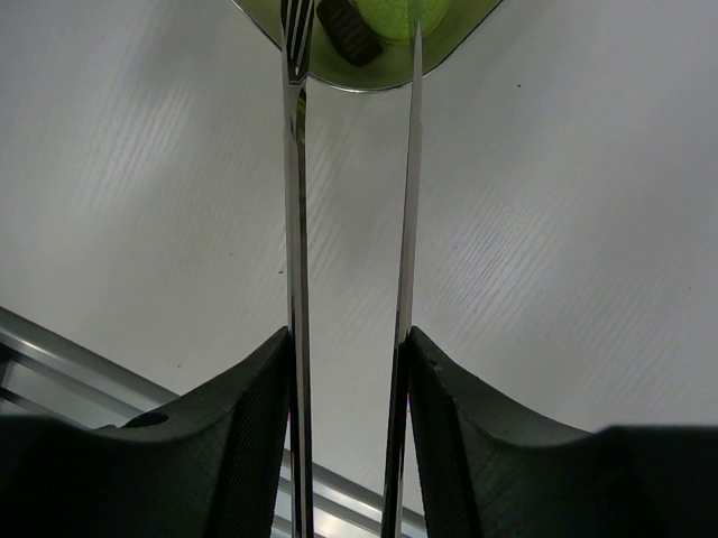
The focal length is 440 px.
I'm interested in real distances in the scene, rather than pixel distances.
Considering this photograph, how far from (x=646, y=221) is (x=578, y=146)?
0.06m

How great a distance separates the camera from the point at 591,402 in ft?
0.85

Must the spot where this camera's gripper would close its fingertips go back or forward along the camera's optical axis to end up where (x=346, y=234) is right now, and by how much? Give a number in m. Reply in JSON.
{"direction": "forward", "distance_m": 0.089}

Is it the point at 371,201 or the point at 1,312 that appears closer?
the point at 371,201

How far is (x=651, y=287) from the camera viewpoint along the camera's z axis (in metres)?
0.24

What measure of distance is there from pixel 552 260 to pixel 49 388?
0.31 metres

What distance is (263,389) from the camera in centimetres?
9.4

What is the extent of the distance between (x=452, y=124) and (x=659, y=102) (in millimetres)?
101

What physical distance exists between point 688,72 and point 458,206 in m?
0.12

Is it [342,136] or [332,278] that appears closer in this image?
[342,136]

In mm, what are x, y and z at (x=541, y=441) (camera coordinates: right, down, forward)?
(26, 24, 63)

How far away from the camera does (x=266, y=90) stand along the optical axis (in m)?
0.22

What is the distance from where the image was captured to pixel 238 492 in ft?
0.24

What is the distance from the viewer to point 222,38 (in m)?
0.21

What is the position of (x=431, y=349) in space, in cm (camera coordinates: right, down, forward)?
(2.0, 2.1, 12.4)

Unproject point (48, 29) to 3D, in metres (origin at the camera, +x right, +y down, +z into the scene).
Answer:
(-0.154, -0.121, 0.216)

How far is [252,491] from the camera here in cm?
8.3

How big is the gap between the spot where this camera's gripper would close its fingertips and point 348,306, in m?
0.10

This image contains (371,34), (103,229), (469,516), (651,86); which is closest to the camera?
(469,516)

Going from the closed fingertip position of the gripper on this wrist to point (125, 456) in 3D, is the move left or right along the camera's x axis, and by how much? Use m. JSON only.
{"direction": "left", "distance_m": 0.019}

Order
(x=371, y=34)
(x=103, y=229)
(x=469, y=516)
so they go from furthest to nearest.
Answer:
1. (x=103, y=229)
2. (x=371, y=34)
3. (x=469, y=516)

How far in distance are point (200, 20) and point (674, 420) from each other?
344 millimetres

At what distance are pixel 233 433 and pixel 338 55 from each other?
177 mm

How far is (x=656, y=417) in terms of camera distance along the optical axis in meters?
0.26

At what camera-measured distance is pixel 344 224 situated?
0.24 metres

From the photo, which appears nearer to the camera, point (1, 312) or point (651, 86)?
point (651, 86)

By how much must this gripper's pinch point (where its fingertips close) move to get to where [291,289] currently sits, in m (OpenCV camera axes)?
(-0.034, -0.011, 0.098)
